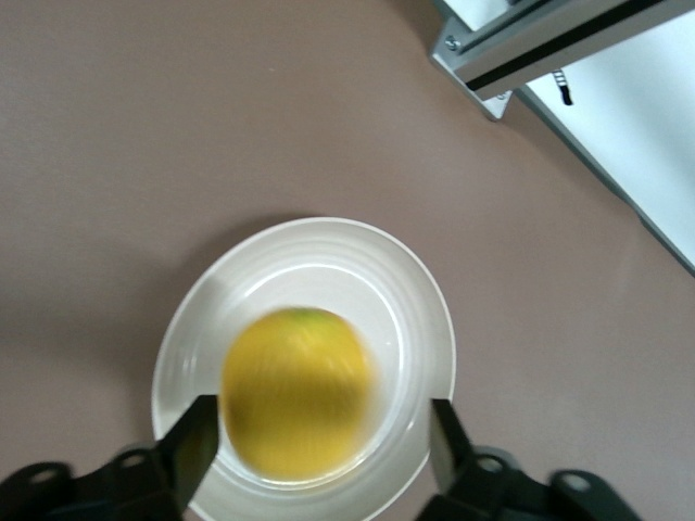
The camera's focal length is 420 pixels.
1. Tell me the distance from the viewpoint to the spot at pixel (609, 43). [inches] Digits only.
9.6
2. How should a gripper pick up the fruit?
Close the jaws gently around its sides so that it doesn't get squashed or roll away.
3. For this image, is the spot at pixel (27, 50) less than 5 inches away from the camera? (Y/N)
N
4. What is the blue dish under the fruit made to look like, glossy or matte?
The dish is white, not blue, and looks glossy.
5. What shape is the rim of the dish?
Round
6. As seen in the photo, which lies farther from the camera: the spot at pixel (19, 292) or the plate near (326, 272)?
plate near (326, 272)
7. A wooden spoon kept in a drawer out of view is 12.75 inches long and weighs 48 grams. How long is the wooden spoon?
12.75 inches
